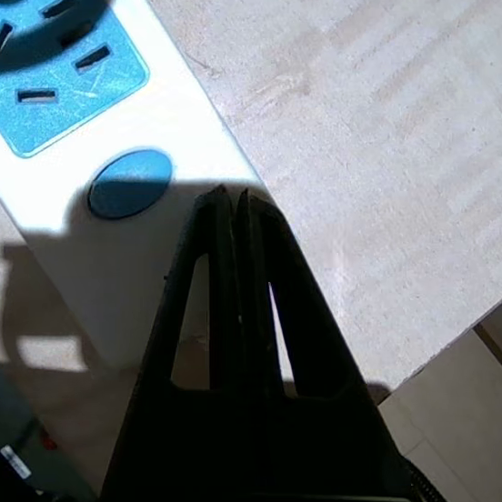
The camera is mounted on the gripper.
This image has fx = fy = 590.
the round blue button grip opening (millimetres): 13
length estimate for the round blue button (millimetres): 21
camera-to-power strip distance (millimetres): 130
